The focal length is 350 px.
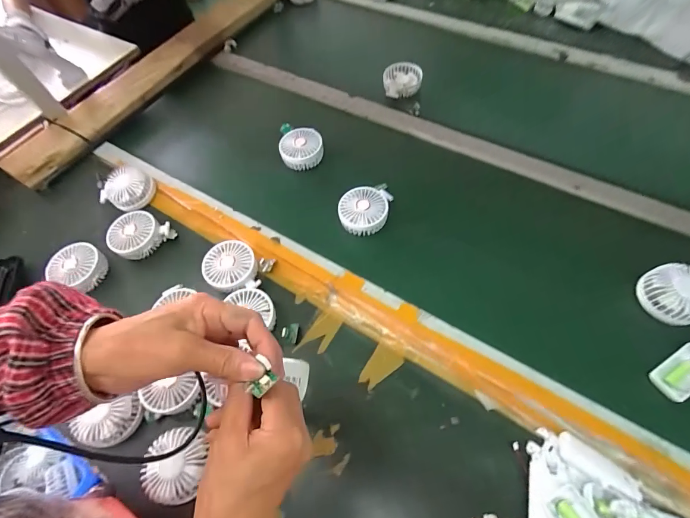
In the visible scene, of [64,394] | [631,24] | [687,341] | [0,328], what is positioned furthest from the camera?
[631,24]

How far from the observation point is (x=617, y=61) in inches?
29.54

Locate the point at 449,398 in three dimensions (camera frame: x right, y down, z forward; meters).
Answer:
(0.153, 0.204, 0.515)

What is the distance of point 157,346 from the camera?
9.66 inches

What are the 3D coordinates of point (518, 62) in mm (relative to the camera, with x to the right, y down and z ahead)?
(405, -456, 820)

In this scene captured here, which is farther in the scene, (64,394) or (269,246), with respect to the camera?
(269,246)

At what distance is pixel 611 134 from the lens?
2.695ft

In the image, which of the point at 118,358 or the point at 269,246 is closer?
the point at 118,358

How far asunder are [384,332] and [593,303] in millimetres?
324

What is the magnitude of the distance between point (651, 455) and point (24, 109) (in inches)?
52.47

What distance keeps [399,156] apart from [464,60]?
0.992 feet

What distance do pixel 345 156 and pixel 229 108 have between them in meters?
0.397

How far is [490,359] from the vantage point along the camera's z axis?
517 mm

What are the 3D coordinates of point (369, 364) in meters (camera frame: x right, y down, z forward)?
(0.038, 0.161, 0.541)

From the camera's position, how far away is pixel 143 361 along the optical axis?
244 millimetres

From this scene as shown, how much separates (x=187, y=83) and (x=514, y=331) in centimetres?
105.8

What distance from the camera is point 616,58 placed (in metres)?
0.751

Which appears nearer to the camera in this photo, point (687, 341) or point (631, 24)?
point (687, 341)

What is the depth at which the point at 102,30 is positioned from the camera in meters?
1.108

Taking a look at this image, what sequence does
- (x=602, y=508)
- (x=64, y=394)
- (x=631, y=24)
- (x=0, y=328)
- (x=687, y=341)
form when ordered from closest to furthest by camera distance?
1. (x=0, y=328)
2. (x=64, y=394)
3. (x=602, y=508)
4. (x=687, y=341)
5. (x=631, y=24)

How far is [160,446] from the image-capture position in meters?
0.465

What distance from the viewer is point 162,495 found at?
435 mm

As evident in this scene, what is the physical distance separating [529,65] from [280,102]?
609mm
